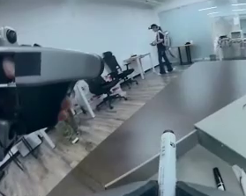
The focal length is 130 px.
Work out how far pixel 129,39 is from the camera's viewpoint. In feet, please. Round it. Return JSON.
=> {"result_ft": 15}
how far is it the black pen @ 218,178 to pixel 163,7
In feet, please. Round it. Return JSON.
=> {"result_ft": 20}
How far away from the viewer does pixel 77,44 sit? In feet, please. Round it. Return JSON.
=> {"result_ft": 11}
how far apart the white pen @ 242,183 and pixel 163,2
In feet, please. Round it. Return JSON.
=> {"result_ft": 20}
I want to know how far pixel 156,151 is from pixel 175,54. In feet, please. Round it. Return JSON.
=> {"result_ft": 18}
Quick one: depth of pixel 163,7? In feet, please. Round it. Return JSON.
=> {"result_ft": 16}
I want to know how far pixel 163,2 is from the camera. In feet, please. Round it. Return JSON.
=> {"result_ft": 15}
